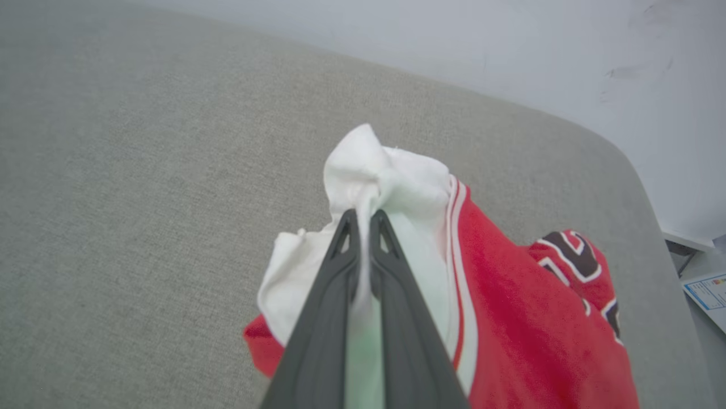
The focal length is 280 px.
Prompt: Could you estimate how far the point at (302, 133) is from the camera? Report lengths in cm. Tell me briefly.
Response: Somewhere near 25.4 centimeters.

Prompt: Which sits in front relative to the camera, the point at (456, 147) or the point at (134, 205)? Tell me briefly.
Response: The point at (134, 205), it seems.

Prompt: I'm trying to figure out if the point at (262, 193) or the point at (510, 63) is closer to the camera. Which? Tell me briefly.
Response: The nearer one is the point at (262, 193).

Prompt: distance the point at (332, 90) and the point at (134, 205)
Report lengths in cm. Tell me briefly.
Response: Roughly 20.9 centimeters in a straight line.

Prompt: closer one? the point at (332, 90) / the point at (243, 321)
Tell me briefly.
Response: The point at (243, 321) sits closer.

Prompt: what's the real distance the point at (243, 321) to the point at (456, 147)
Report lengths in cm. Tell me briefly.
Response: Around 23.8 centimeters.

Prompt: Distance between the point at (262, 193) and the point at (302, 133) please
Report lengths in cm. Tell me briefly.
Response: Close to 7.3 centimeters.

